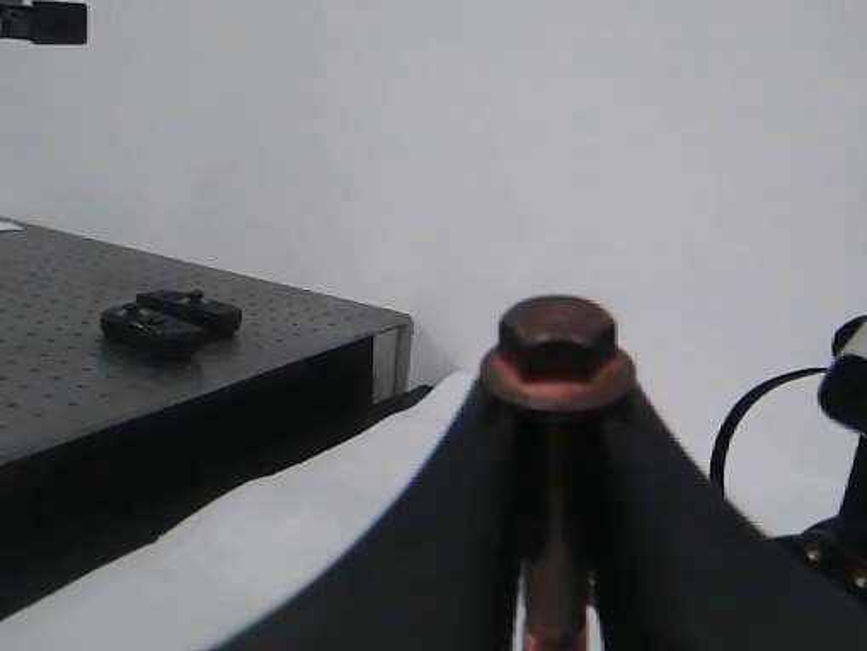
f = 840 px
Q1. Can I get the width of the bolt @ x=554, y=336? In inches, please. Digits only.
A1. 0.6

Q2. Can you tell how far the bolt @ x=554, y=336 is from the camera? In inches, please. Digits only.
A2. 4.2

